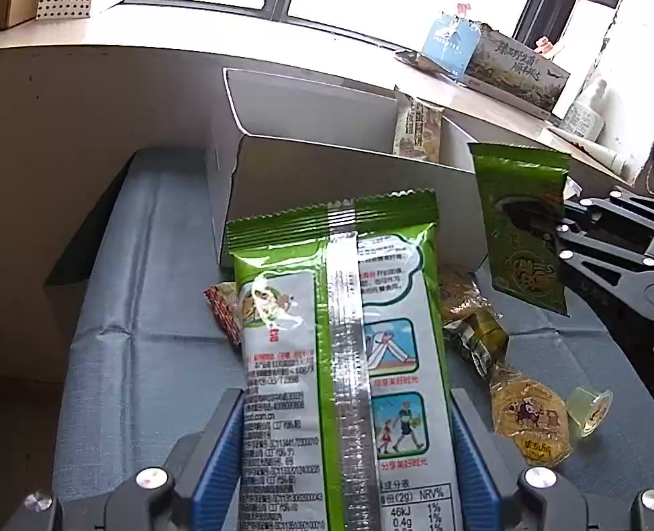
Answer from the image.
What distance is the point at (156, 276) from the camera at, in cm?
It's roughly 31.0 centimetres from the lens.

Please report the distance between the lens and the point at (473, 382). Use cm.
31.4 centimetres.

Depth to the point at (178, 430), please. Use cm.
The point at (178, 430) sits about 21.8 centimetres away.

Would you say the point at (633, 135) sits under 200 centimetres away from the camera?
Yep.

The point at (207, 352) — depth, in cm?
Close to 27.0 centimetres.

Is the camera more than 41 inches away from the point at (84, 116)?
Nope.

